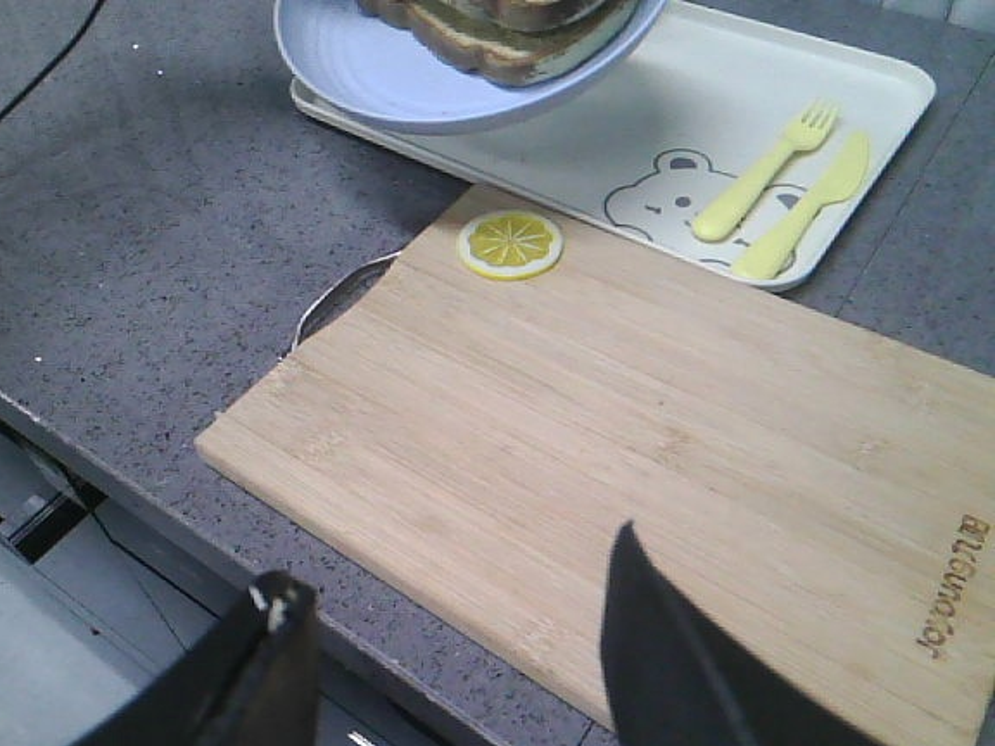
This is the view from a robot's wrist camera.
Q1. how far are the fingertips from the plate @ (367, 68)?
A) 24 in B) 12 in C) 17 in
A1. C

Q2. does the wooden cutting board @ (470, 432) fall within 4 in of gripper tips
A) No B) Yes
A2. A

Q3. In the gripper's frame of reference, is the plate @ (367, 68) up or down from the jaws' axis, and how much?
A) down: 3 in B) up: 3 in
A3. B

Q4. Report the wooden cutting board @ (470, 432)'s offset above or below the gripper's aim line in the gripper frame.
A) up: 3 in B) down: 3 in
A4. B

